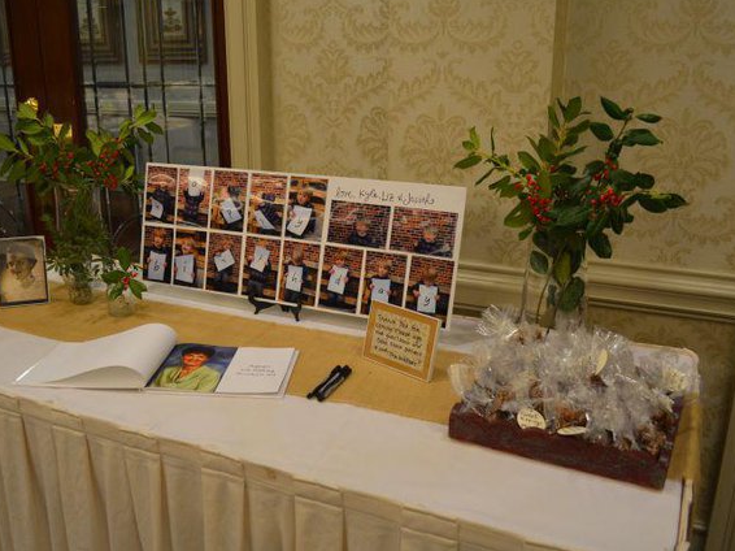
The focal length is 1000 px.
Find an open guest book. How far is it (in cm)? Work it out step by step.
Pixel: (165, 365)
Endpoints: (25, 371), (292, 365)
Apparent size = √((292 − 25)² + (371 − 365)²) = 267 px
True size ≈ 53.3 cm
Distance = focal length × true size / apparent size = 1000 × 53.3 / 267 = 199.6 cm
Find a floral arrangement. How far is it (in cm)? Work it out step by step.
Pixel: (572, 192)
Endpoints: (535, 317), (603, 99)
Apparent size = √((603 − 535)² + (317 − 99)²) = 228 px
True size ≈ 42.7 cm
Distance = focal length × true size / apparent size = 1000 × 42.7 / 228 = 187.3 cm
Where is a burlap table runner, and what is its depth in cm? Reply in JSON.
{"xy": [266, 333], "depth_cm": 215.9}
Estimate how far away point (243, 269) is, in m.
2.28
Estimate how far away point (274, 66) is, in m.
2.50
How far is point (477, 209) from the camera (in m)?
2.29
